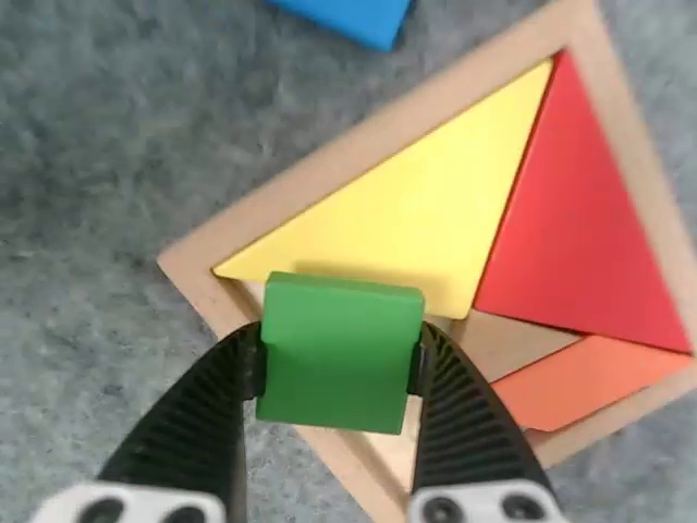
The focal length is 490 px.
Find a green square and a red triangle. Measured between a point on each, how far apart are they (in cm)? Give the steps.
Green square: pixel (340, 338), depth ≈ 11.5 cm
Red triangle: pixel (572, 266), depth ≈ 14.0 cm
Gap in the image plane ≈ 6.7 cm
Depth gap = 14.0 - 11.5 = 2.5 cm
Straight-line distance = sqrt(gap in the image plane^2 + depth gap^2) = sqrt(6.7^2 + 2.5^2) = 7.2 cm
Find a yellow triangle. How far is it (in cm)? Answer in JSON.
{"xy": [415, 222], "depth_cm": 13.1}
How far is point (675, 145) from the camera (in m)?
0.141
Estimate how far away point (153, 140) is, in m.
0.123
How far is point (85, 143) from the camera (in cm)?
12.2
